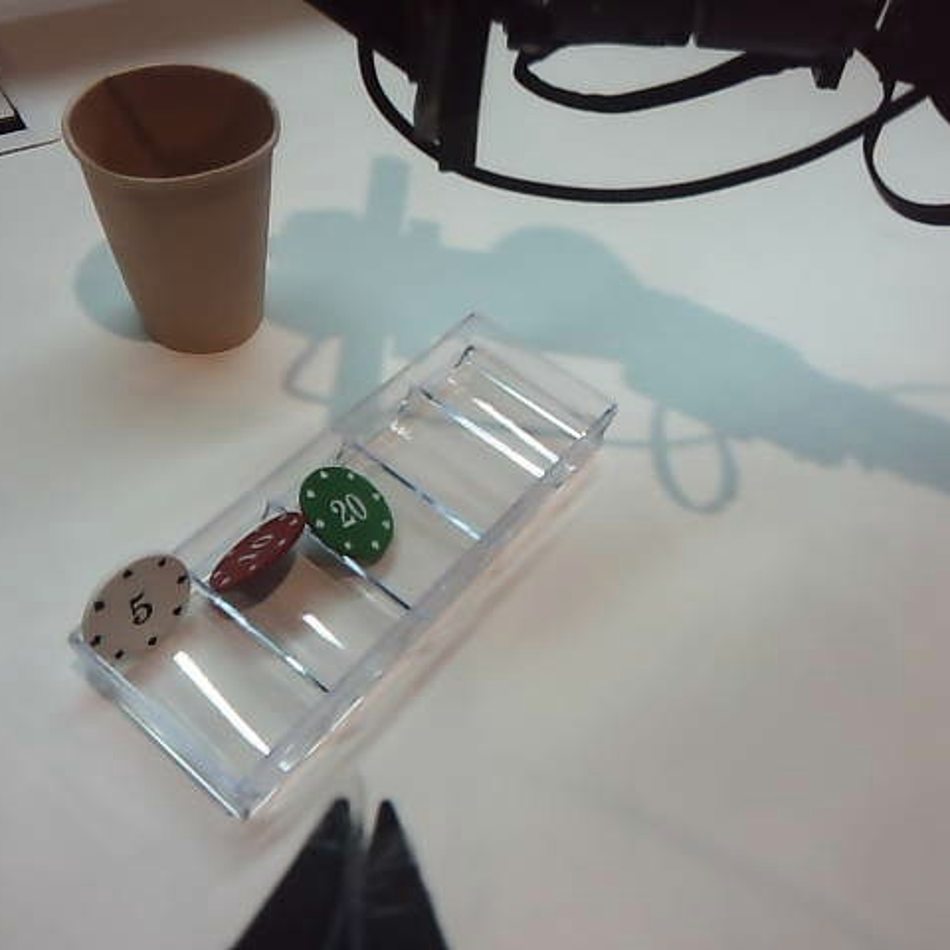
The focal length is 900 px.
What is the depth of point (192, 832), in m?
0.268
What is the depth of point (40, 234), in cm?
41.6
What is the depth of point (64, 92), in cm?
48.4
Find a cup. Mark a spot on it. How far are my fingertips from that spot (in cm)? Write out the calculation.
Where the fingertips would meet: pixel (358, 837), depth: about 9.5 cm
Cup: pixel (179, 198), depth: about 31.1 cm
Forward = object depth - fingertip depth = 31.1 - 9.5 = 21.6 cm
Right of the fingertips: about -8.3 cm
Down from the fingertips: about -13.4 cm
Distance = sqrt(forward^2 + right^2 + down^2) = sqrt(21.6^2 + (-8.3)^2 + (-13.4)^2) = 26.7 cm
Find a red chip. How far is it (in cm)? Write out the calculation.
Pixel: (256, 557)
Edge pixels: (214, 586), (303, 517)
Size in the image = sqrt((303 - 214)^2 + (586 - 517)^2) = 113 px
Real size: about 3.7 cm
Distance = focal length * real size / size in the image = 900 * 3.7 / 113 = 29.5 cm
